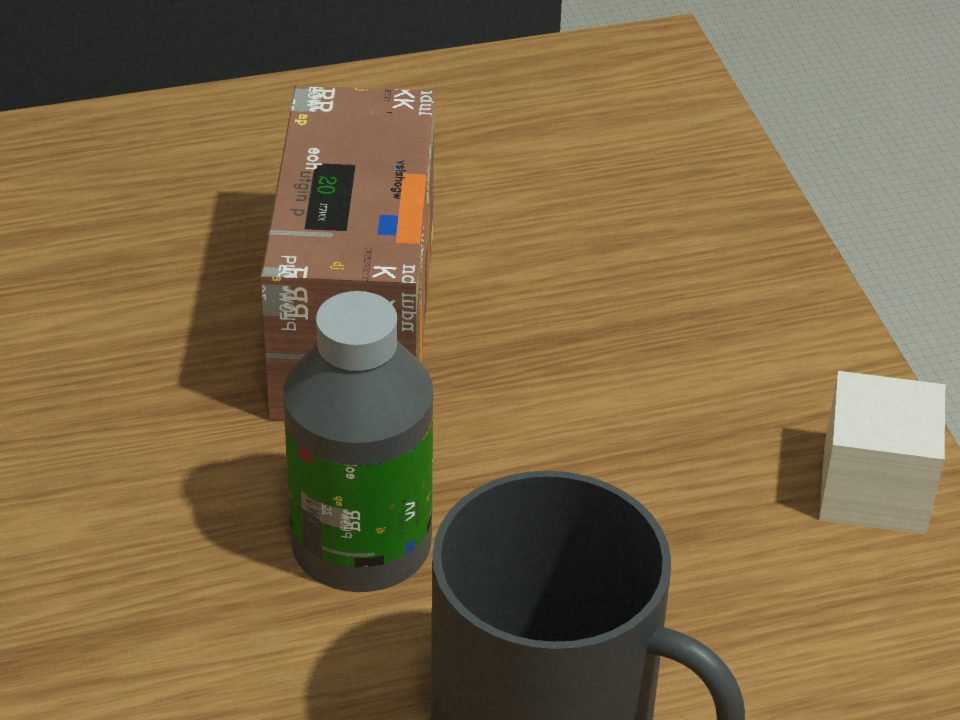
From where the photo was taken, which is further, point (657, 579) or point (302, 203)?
point (302, 203)

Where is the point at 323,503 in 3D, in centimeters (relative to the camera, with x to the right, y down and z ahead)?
(-6.0, 5.5, 84.6)

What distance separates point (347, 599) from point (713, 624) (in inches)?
5.73

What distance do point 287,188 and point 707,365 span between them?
0.668ft

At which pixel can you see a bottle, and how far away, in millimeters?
[359,449], 822 millimeters

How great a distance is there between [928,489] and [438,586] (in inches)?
9.55

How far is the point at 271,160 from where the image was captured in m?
1.082

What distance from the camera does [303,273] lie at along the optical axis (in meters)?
0.892

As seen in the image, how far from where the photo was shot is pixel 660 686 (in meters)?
0.845

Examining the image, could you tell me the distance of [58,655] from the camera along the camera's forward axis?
85.0 centimetres

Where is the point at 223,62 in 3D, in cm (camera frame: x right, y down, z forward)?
(-16.7, -19.3, 142.5)

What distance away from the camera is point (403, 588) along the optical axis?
2.883 ft

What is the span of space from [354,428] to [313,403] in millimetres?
18

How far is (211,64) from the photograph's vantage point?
1424 mm

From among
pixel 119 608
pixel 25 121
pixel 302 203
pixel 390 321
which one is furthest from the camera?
pixel 25 121

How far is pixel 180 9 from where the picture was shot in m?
1.390

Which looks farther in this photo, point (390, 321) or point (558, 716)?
point (390, 321)

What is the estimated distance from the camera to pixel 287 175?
0.939 metres
